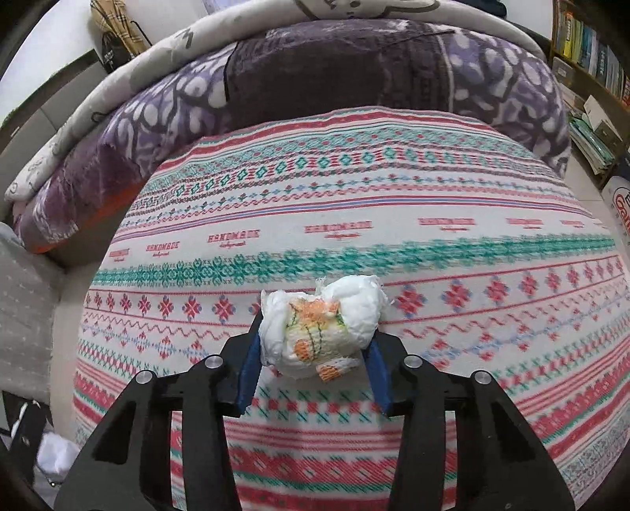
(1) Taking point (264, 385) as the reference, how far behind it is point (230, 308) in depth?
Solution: approx. 0.9 inches
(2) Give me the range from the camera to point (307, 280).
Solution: approx. 5.5 inches
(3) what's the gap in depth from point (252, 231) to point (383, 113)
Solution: approx. 1.9 inches
